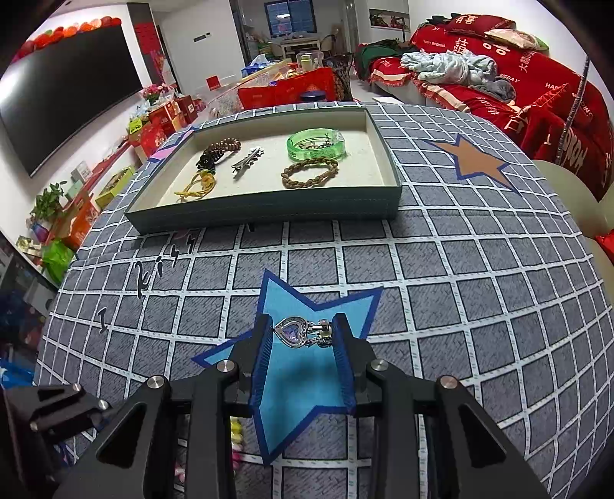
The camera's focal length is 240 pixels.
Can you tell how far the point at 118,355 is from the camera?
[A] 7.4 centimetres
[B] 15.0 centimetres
B
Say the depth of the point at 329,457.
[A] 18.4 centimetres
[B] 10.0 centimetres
B
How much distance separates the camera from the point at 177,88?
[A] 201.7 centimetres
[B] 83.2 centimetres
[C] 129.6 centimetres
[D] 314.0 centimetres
D
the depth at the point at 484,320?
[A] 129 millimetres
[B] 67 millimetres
A
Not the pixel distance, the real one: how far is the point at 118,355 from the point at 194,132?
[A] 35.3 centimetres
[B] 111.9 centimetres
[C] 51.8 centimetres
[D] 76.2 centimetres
A
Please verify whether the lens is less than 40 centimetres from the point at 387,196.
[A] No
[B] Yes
B
